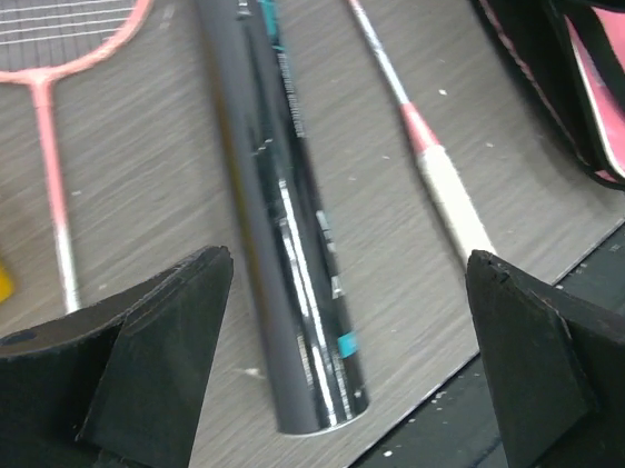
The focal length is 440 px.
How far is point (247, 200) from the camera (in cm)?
29.1
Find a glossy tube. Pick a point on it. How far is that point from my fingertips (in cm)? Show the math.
Where the fingertips would meet: pixel (347, 257), depth ≈ 14.9 cm
Glossy tube: pixel (309, 346), depth ≈ 27.5 cm
Ahead = object depth - fingertip depth = 27.5 - 14.9 = 12.6 cm
Right of the fingertips ≈ -2.7 cm
Down from the fingertips ≈ 7.2 cm
Distance = sqrt(ahead^2 + right^2 + down^2) = sqrt(12.6^2 + (-2.7)^2 + 7.2^2) = 14.8 cm
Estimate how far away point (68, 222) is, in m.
0.319
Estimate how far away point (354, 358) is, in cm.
28.4
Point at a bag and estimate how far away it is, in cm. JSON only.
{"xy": [589, 62], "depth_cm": 33.8}
